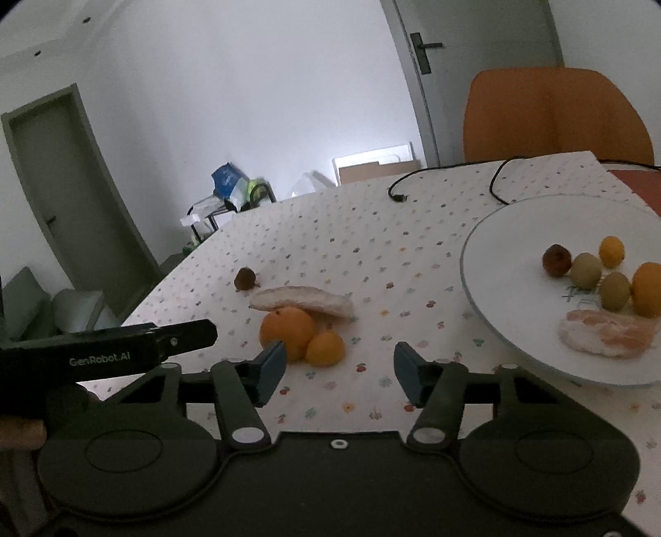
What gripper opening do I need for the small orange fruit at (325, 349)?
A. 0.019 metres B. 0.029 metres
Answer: B.
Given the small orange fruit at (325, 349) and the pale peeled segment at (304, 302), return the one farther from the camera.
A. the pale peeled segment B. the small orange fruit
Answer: A.
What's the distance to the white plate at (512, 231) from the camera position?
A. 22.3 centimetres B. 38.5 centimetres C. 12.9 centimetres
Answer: A.
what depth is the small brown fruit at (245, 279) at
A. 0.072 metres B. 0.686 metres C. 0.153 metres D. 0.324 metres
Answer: D.
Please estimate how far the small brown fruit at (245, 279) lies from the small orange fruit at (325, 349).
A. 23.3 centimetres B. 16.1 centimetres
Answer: B.
